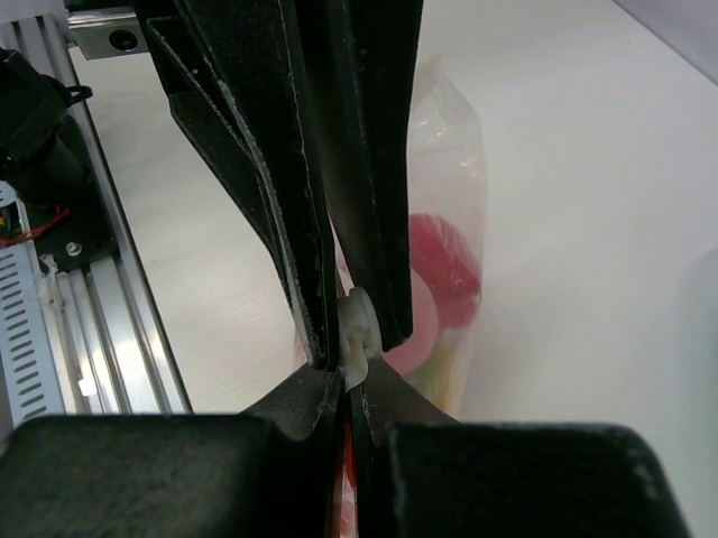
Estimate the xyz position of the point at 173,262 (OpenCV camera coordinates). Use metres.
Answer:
(-0.179, -0.010, 0.423)

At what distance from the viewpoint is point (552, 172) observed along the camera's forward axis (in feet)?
1.574

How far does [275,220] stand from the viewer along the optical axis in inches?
3.19

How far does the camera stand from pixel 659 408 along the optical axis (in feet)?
1.211

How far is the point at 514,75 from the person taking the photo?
1.793ft

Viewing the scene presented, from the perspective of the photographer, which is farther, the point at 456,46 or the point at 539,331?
the point at 456,46

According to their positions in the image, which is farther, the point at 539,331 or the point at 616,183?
the point at 616,183

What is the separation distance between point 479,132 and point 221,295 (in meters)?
0.335

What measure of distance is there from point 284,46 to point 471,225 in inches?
15.75

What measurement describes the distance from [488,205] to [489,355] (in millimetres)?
161

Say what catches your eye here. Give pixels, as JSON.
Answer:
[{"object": "fake food", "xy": [443, 256]}]

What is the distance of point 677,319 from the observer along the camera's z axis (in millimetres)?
406

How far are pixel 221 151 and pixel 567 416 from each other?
36.4 cm

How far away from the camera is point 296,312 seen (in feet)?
0.305

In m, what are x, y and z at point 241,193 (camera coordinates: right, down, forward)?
(-0.027, -0.019, 0.103)

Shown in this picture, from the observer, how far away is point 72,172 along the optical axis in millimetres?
424

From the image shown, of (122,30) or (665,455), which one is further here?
(665,455)

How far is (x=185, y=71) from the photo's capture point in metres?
0.106
